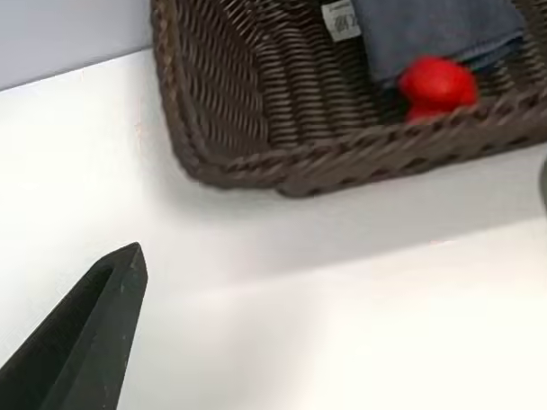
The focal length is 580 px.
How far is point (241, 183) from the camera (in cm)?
28.9
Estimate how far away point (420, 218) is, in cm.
36.7
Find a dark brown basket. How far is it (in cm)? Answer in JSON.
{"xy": [368, 147], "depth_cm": 27.8}
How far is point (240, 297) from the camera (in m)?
0.376
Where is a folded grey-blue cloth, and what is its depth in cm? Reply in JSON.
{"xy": [425, 6], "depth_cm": 33.7}
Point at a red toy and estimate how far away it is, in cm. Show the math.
Position in the image: (436, 86)
Endpoints: (402, 94), (473, 75)
Size in pixels = sqrt((473 - 402)^2 + (94 - 75)^2) = 73 px
Physical size ≈ 4.1 cm
Depth = focal length * physical size / size in pixels = 580 * 4.1 / 73 = 32.6 cm
